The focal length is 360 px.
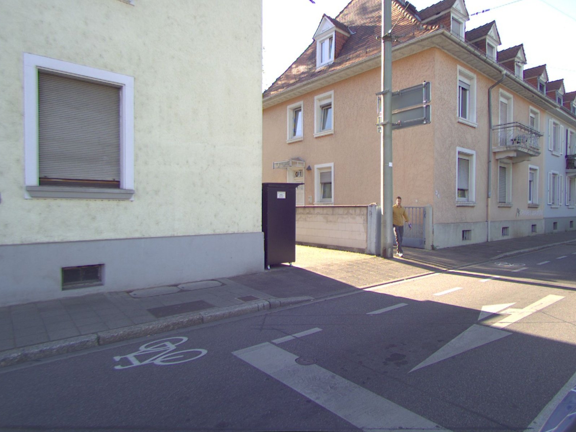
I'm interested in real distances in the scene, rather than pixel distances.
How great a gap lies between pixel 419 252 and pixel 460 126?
5718 millimetres

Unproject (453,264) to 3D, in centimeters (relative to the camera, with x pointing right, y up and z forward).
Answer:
(462, -129, 988)

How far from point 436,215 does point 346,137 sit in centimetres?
539

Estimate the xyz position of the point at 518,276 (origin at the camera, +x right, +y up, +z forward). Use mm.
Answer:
(5328, -1344, 8130)

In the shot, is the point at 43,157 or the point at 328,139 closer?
the point at 43,157

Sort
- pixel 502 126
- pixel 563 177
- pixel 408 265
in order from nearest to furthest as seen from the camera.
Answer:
pixel 408 265
pixel 502 126
pixel 563 177

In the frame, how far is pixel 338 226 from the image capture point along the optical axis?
39.2 ft

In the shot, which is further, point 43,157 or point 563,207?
point 563,207

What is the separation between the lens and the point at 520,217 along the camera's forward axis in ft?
59.5

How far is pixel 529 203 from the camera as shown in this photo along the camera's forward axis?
1906cm

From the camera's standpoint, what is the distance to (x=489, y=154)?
15.7m

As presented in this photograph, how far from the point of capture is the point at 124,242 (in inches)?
246

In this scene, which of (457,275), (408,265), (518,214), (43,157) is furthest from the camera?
(518,214)

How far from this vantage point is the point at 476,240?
14924 mm

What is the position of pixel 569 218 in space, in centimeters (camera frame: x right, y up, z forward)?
(1916, -15, 2384)

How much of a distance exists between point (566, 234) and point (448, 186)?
1075 centimetres

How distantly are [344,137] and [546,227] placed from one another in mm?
14186

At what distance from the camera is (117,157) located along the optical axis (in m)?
6.36

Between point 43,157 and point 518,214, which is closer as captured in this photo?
point 43,157

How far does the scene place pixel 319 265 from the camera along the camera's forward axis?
8.86 m

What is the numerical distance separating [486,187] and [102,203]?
50.2ft

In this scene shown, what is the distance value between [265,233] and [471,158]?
434 inches

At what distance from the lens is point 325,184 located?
1783 cm
